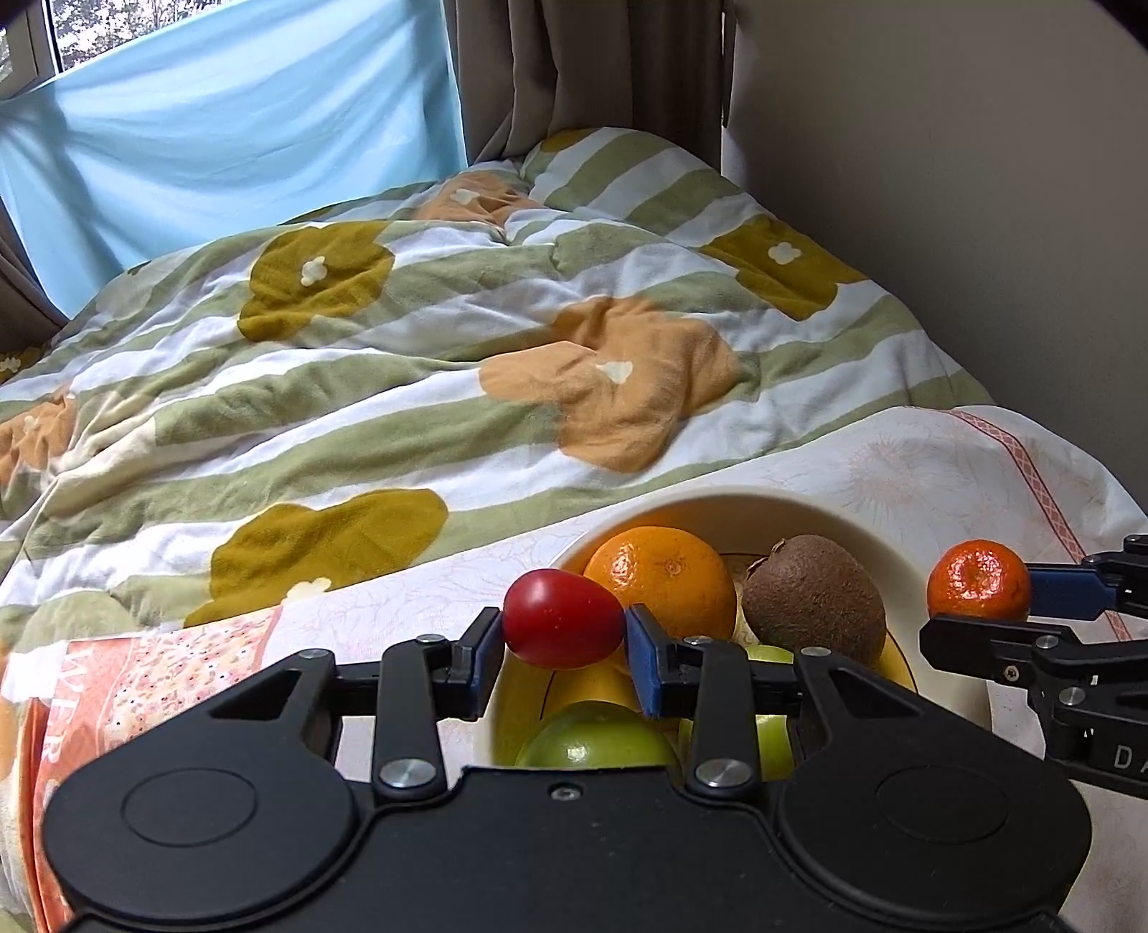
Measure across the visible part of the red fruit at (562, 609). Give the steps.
Actual size: about 2.7 cm
Edge pixels: (562, 570), (562, 669)
Apparent size = 669 - 570 = 99 px
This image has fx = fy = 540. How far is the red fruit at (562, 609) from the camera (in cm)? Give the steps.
Distance from the camera = focal length * actual size / apparent size = 540 * 2.7 / 99 = 14.7 cm
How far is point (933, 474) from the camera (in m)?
0.268
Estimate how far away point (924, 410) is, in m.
0.320
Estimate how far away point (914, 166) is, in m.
0.645
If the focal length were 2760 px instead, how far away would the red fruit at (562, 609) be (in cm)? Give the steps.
Distance from the camera = focal length * actual size / apparent size = 2760 * 2.7 / 99 = 75.3 cm
